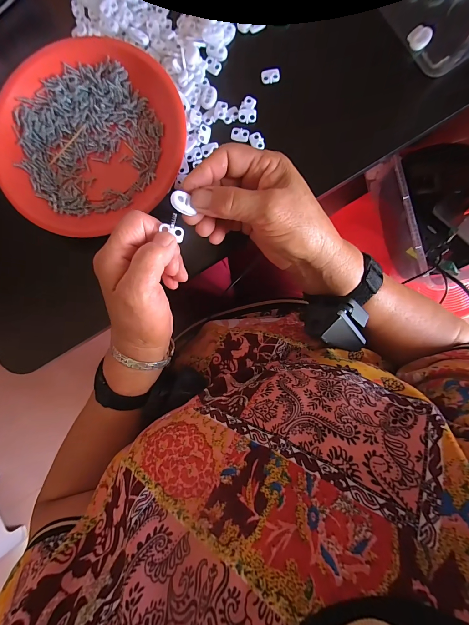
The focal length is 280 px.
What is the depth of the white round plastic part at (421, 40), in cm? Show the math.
Edge pixels: (431, 27), (410, 49)
True span ≈ 3.0 cm
Span in pixels = √((431 - 410)² + (49 - 27)²) = 30 px
Depth = focal length × true span / span in pixels = 280 × 3.0 / 30 = 28.0 cm
